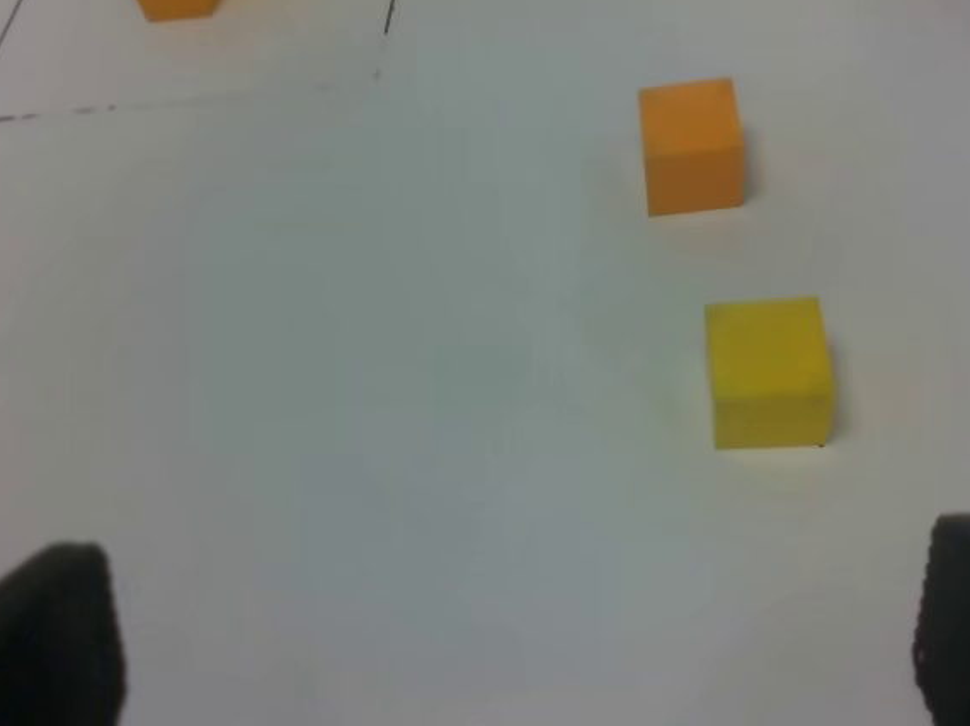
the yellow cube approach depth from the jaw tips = 8.9 in
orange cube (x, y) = (690, 143)
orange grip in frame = nope
